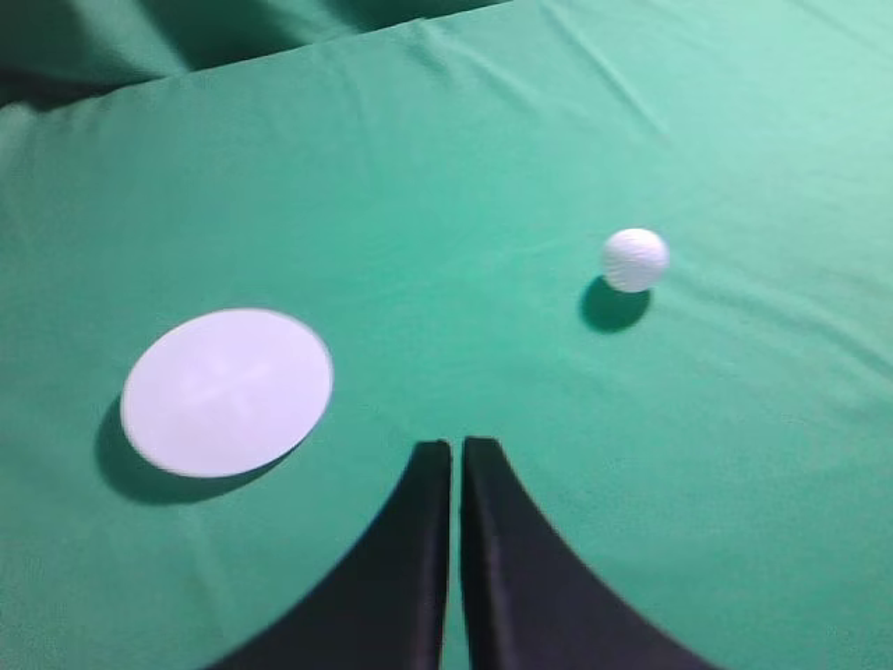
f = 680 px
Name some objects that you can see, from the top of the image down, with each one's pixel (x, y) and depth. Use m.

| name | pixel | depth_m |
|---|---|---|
| white ball | [634, 260] | 0.418 |
| white plate | [225, 392] | 0.408 |

